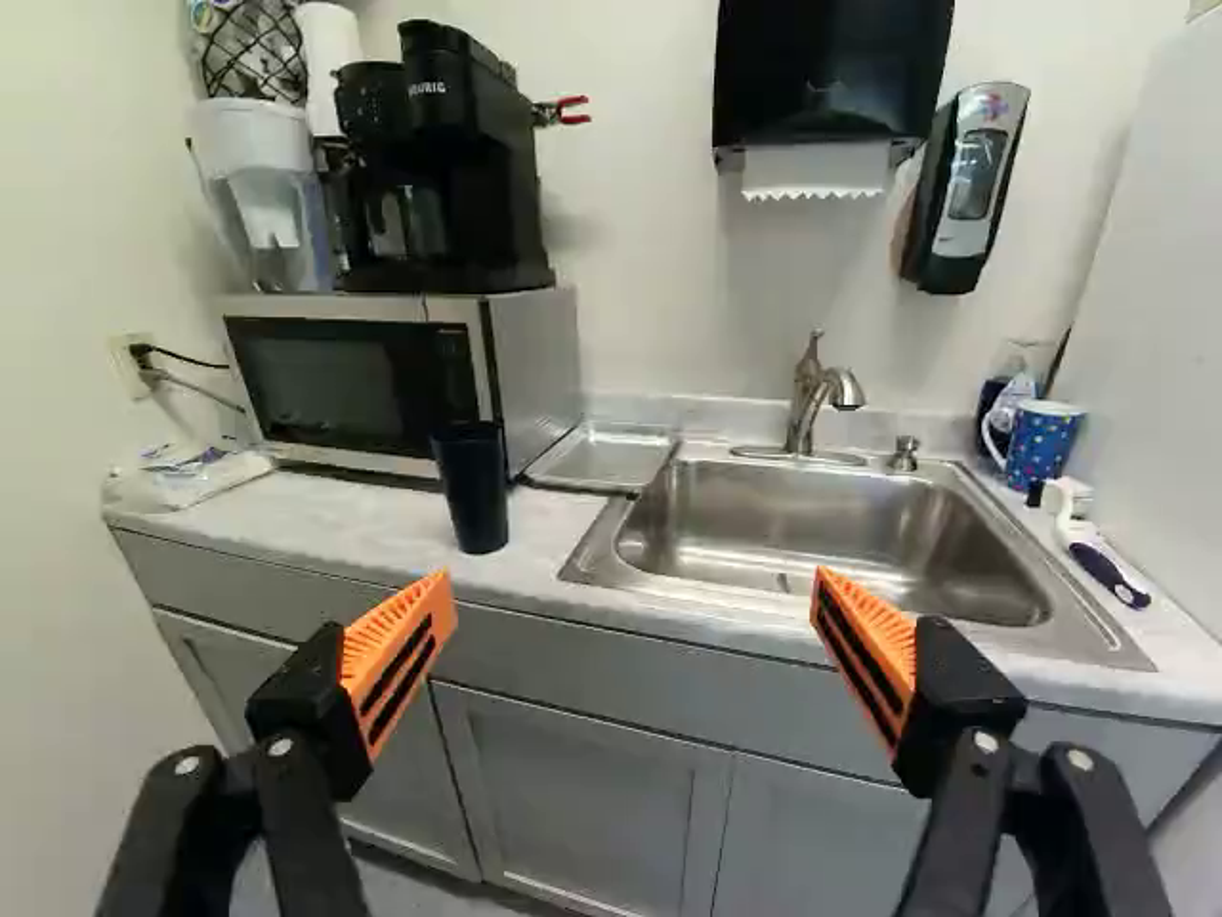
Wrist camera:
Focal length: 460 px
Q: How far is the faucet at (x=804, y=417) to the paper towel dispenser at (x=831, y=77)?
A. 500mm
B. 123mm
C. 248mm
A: A.
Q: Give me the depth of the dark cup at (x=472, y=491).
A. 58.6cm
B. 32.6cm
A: A.
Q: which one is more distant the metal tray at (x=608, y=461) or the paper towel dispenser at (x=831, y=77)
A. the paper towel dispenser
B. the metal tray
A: B.
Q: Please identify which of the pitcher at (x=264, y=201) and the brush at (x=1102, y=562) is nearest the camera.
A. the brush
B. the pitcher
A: A.
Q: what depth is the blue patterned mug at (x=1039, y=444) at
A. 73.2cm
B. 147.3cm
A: A.
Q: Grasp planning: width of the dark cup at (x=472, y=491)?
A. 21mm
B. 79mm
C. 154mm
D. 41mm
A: B.
